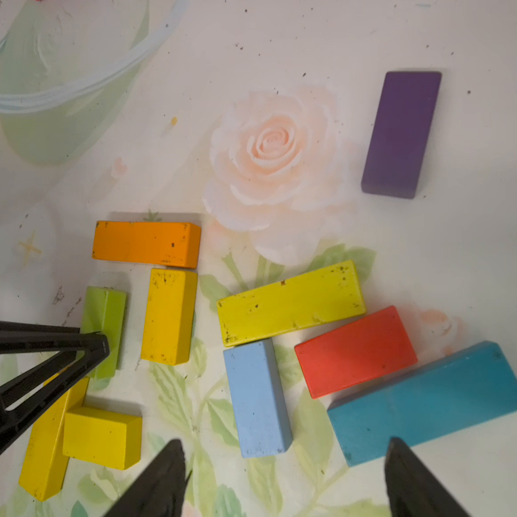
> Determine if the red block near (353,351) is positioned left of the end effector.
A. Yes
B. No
B.
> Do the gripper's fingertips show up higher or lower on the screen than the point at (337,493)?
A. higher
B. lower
A.
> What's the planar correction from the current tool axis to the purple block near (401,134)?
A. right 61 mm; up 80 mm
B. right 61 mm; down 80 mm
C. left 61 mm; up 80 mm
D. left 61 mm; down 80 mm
A.
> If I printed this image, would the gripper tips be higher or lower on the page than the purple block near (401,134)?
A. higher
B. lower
B.
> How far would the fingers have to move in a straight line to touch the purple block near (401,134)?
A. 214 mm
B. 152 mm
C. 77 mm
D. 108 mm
B.
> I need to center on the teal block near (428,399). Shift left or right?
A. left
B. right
B.
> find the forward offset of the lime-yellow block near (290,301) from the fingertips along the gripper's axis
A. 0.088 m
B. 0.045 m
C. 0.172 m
A.
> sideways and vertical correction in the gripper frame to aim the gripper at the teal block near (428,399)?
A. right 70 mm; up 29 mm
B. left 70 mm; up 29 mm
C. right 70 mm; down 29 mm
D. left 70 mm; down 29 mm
C.
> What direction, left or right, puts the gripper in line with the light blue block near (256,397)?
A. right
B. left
B.
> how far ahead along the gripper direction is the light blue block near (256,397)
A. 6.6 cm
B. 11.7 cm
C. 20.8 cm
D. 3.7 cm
A.
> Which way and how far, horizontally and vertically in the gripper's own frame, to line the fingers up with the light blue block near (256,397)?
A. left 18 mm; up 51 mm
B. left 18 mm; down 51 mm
B.
